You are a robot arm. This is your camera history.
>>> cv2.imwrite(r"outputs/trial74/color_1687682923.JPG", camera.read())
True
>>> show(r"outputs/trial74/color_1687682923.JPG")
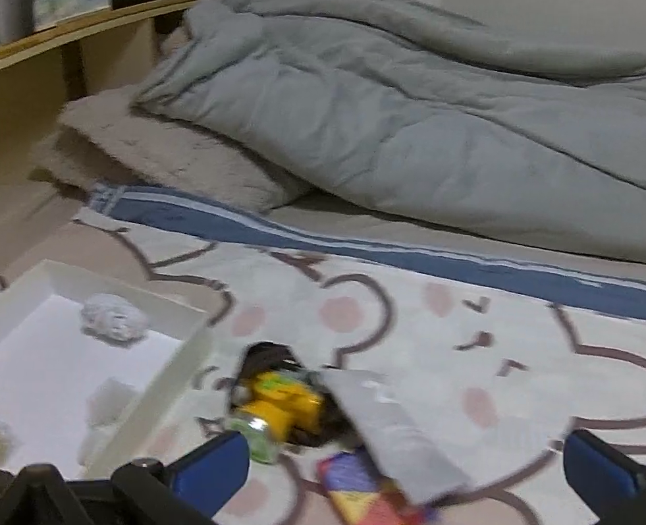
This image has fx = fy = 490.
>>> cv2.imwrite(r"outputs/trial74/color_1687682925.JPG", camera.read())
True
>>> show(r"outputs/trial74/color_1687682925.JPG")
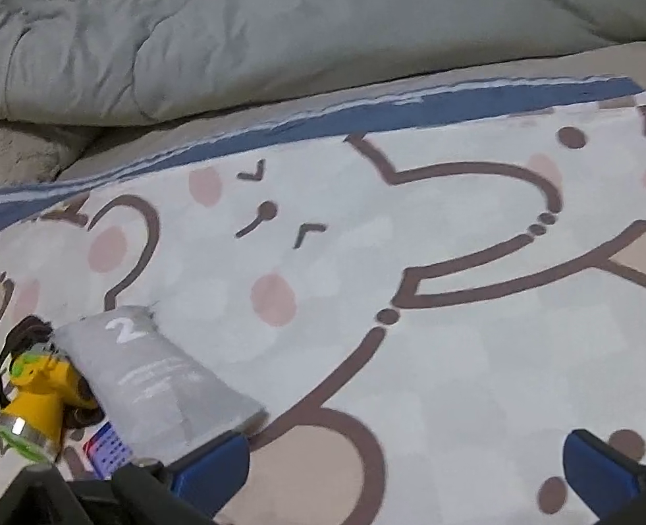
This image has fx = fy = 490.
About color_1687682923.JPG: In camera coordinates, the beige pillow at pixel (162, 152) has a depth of 27.7 in.
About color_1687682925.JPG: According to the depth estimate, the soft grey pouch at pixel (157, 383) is 9.6 in from the camera.
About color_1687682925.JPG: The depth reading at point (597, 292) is 10.0 in.
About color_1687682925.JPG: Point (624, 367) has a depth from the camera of 8.5 in.
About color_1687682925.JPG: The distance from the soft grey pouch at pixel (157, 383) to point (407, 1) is 18.4 in.
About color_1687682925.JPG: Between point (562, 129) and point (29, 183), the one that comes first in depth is point (562, 129).
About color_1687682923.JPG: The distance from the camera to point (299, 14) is 33.9 in.
